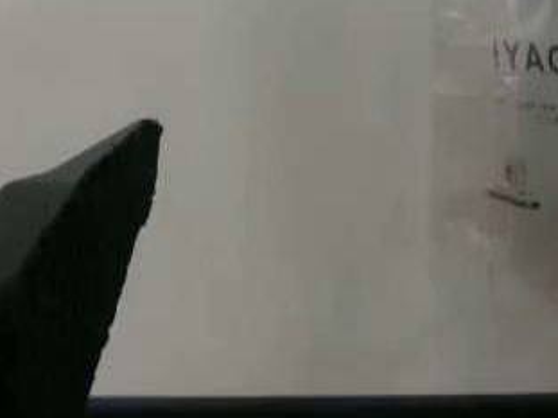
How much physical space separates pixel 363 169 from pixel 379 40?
8.8cm

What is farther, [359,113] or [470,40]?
[359,113]

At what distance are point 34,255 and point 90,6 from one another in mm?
442

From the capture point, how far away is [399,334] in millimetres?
559

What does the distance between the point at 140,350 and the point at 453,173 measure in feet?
1.11

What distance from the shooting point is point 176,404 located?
2.012ft

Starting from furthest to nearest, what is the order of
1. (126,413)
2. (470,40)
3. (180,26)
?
(126,413)
(180,26)
(470,40)

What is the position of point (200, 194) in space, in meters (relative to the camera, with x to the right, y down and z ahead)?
(-0.069, -0.010, 0.536)

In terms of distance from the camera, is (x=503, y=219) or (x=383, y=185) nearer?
(x=503, y=219)

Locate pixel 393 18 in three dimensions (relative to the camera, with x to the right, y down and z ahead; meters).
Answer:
(0.095, -0.116, 0.464)

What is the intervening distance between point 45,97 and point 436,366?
0.40m

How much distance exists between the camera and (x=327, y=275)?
54.7 centimetres

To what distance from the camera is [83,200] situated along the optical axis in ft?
0.33

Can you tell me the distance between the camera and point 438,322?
0.55 m

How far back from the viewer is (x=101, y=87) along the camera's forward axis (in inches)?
20.26

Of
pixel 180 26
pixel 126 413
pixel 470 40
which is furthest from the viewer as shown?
pixel 126 413

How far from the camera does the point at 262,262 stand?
1.807 feet

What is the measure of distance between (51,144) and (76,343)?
1.556 feet

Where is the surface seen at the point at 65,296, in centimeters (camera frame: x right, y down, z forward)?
(-3.3, 1.0, 9.6)

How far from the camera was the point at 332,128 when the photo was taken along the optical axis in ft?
1.64

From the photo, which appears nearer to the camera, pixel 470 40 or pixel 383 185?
pixel 470 40

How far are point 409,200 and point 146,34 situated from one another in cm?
25.0

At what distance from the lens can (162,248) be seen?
0.56 meters
